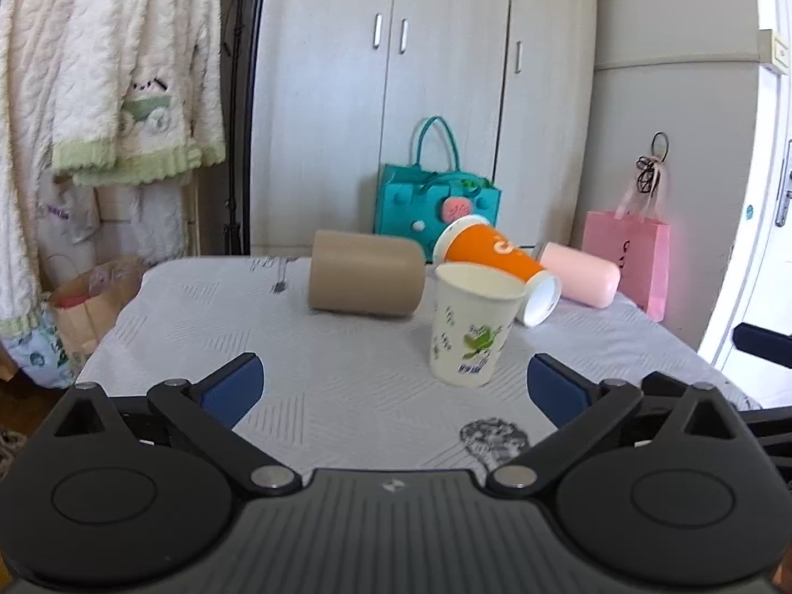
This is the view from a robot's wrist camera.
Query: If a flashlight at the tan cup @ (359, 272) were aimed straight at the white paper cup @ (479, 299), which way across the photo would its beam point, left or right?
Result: Right
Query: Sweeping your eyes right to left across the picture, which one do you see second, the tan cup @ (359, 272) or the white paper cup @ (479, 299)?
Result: The tan cup
